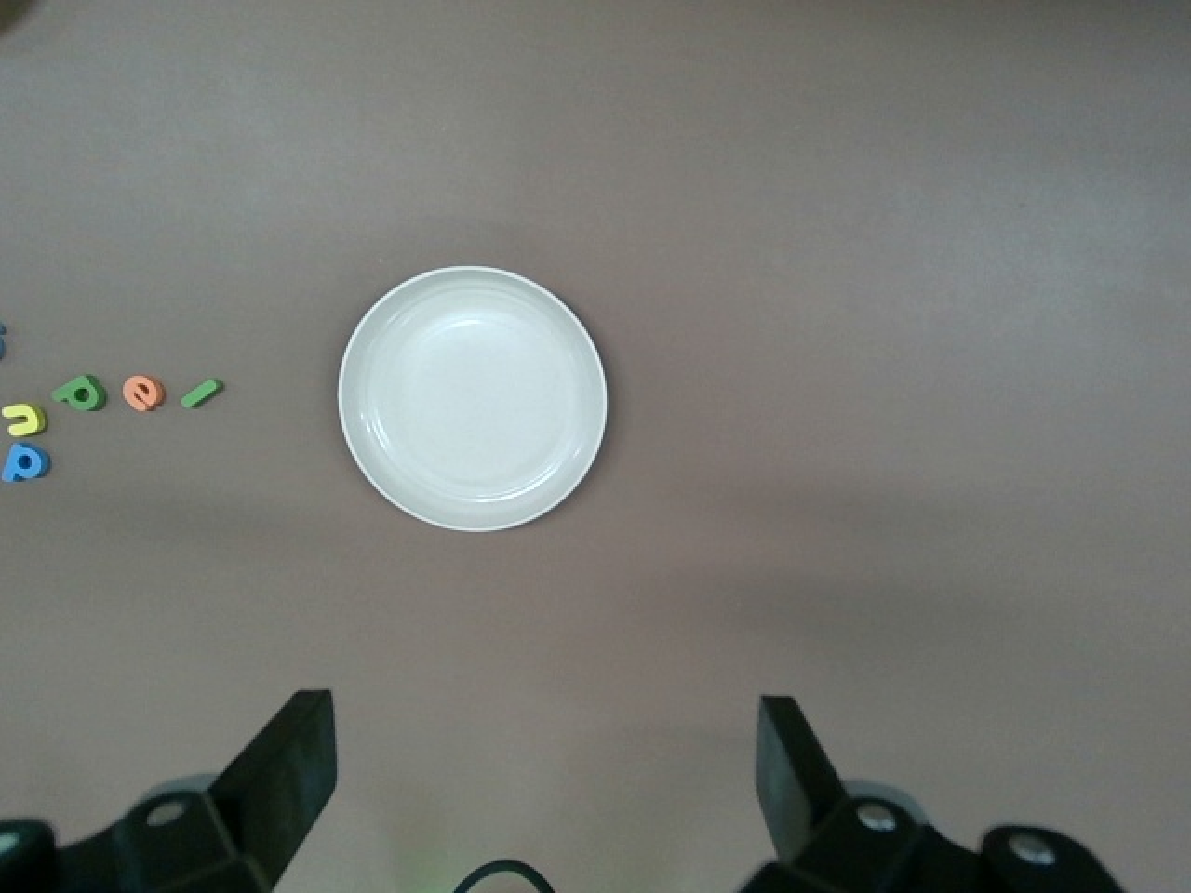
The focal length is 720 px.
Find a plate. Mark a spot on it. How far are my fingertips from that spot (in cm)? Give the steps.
Where the fingertips would meet: at (552, 711), depth ≈ 16.4 cm
Plate: at (473, 389), depth ≈ 55.2 cm
Forward = object depth - fingertip depth = 55.2 - 16.4 = 38.8 cm
Right of the fingertips ≈ -8.6 cm
Down from the fingertips ≈ -10.5 cm
Total distance = sqrt(forward^2 + right^2 + down^2) = sqrt(38.8^2 + (-8.6)^2 + (-10.5)^2) = 41.1 cm
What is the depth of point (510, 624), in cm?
59.6
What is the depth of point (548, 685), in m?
0.608
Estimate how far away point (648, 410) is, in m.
0.562
